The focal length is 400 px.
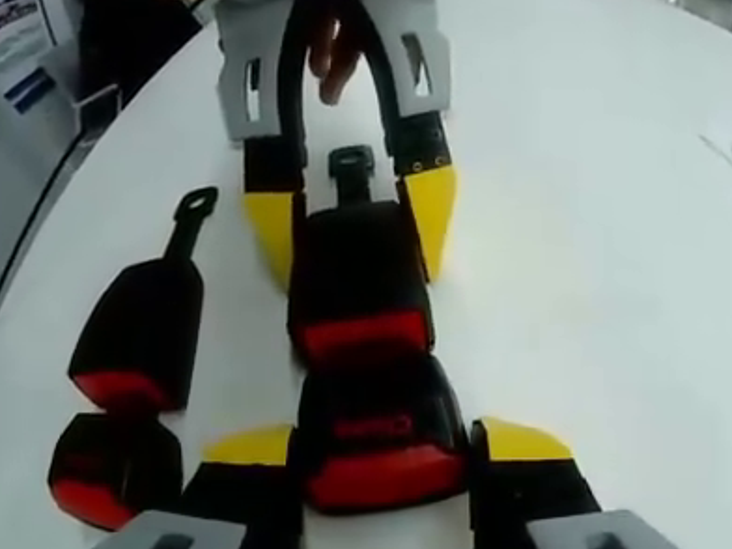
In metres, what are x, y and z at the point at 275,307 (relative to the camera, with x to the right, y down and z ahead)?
(-0.040, 0.015, 0.173)

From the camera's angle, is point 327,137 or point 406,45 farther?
point 327,137

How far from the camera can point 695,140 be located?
21.8 centimetres

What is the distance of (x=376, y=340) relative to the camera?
12.9 centimetres

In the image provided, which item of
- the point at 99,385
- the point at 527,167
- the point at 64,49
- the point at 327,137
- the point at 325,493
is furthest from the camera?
the point at 64,49

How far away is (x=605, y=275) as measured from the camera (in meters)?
0.155

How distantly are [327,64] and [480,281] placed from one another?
0.141m

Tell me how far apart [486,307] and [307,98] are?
268mm

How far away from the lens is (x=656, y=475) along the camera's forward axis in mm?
95

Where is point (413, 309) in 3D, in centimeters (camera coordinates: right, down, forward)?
(1.5, 1.1, 12.6)

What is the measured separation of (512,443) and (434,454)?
2.1cm

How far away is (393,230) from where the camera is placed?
15.6 centimetres

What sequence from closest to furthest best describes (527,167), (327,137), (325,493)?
(325,493) < (527,167) < (327,137)

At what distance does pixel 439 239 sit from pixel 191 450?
0.431 ft

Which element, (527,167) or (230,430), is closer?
(230,430)

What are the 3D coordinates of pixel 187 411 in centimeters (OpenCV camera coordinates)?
(-7.2, 5.6, 14.2)

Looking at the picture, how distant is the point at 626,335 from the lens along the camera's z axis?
0.134m

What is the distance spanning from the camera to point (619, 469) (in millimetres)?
101

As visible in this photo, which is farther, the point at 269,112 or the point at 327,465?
the point at 269,112

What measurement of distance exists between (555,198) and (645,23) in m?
0.655

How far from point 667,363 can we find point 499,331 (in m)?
0.074

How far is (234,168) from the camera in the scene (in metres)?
0.264

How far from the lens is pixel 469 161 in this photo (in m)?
0.226
